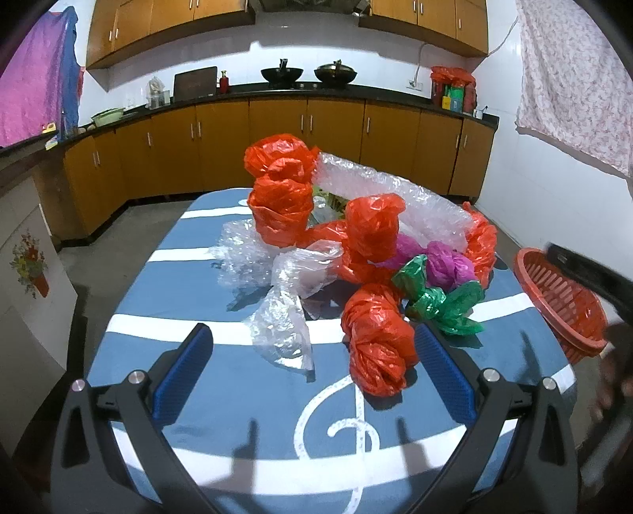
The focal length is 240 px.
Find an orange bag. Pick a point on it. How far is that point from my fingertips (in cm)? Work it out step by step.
Where the fingertips would meet: at (315, 322), depth ≈ 13.1 cm
Orange bag: at (370, 216), depth ≈ 17.3 cm
Ahead = object depth - fingertip depth = 17.3 - 13.1 = 4.2 cm
Right of the fingertips ≈ 4.0 cm
Down from the fingertips ≈ -6.6 cm
Straight-line distance = √(ahead² + right² + down²) = √(4.2² + 4.0² + (-6.6)²) = 8.8 cm
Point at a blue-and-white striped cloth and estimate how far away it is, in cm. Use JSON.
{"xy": [264, 439], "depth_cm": 13.4}
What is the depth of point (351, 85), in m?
1.65
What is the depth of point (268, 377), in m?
0.18
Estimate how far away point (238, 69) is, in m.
1.50
